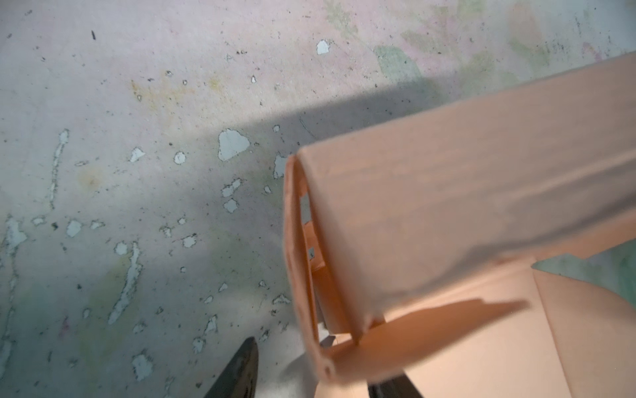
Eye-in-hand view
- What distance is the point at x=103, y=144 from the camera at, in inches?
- approx. 5.1 in
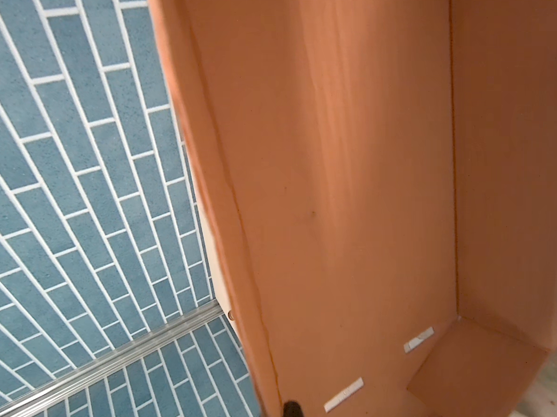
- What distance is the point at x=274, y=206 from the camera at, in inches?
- approx. 3.9 in
